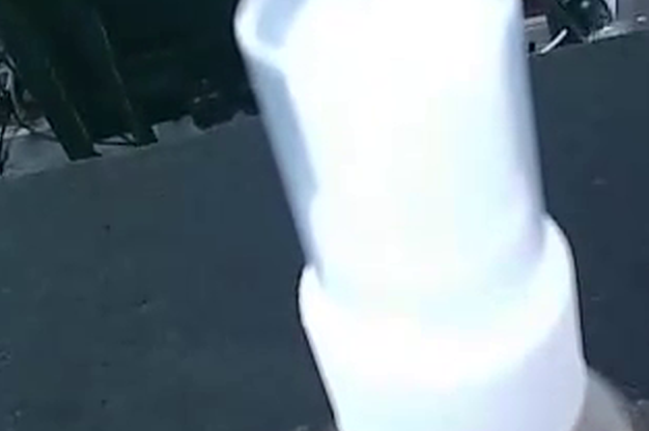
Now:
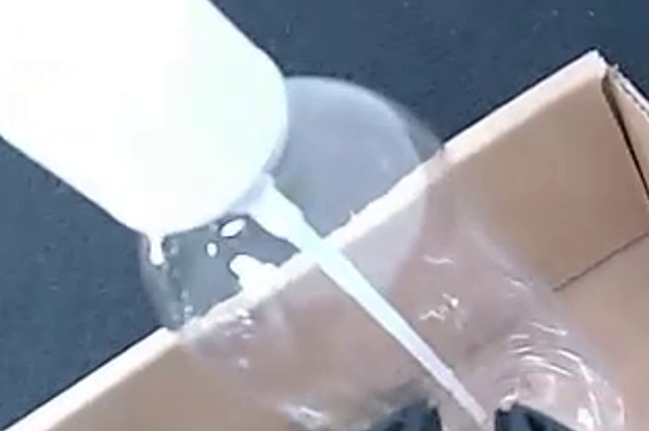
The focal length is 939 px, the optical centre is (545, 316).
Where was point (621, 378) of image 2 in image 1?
out of view
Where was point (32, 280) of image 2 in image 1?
[80, 392]
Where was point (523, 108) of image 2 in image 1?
out of view
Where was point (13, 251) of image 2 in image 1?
[72, 355]
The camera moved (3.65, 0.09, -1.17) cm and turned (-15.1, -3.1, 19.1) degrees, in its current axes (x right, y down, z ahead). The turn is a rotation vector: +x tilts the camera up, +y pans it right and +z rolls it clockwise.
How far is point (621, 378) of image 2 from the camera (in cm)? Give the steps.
Match in image 1: out of view, so can't triangulate
Estimated depth ~ 18.2 cm
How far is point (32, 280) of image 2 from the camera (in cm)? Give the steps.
Match in image 1: (80, 392)
Lens distortion: small
With the camera's turn undone = (80, 392) rotated by (15.1, 3.1, -19.1) degrees = (152, 285)
Parallax in x = 152 - 32 = 120 px
Pixels from centre = 152 - 545 = -393 px
Depth = (focal length * move right - pixels from centre * move ahead) / parallax = (939 * 3.65 - (-393) * (-1.17)) / 120 = (3427.35 - 459.81) / 120 = 2967.54 / 120 = 24.7 cm
